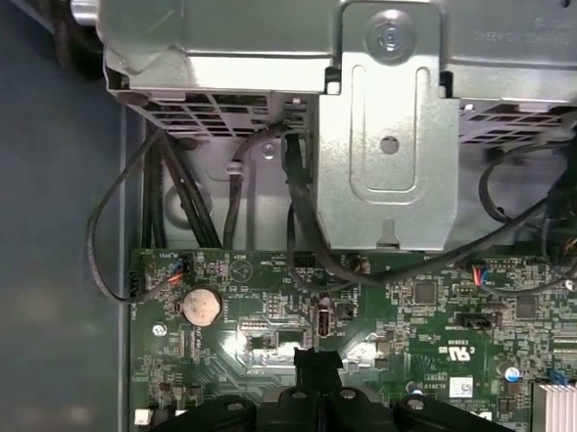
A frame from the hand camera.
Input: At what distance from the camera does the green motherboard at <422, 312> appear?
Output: 21.6 centimeters
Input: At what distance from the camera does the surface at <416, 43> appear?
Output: 13.2 centimeters
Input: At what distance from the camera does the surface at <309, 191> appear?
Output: 14.4 centimeters
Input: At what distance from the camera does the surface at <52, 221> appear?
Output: 14.6 centimeters
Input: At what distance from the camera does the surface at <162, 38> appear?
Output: 13.1 centimeters
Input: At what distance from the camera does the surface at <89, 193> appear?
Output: 17.4 centimeters
